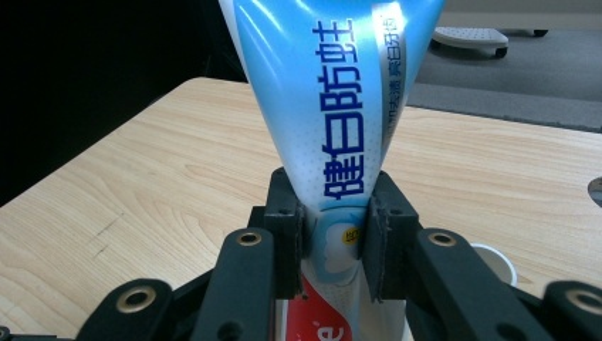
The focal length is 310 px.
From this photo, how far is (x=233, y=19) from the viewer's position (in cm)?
7.0

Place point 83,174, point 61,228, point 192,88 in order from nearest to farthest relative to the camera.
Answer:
point 61,228, point 83,174, point 192,88

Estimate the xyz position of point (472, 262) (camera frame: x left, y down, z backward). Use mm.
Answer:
(-35, 19, -63)

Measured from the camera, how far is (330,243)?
8.5cm

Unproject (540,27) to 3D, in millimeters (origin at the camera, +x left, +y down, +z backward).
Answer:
(-878, -522, -1122)

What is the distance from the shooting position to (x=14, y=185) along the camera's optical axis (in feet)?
3.717

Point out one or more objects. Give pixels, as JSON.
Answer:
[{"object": "white cup", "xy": [494, 260]}]

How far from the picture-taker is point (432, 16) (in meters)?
0.073

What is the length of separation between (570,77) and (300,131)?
1902 millimetres

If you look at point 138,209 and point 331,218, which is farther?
point 138,209

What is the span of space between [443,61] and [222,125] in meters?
1.681

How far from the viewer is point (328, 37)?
0.068 m

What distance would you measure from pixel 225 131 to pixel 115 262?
191 millimetres

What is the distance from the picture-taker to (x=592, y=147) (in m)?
0.285

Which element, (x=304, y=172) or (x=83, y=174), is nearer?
(x=304, y=172)

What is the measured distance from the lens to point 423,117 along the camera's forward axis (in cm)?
35.6

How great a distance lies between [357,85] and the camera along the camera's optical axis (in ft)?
0.231

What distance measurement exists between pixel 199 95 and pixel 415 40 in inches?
17.72
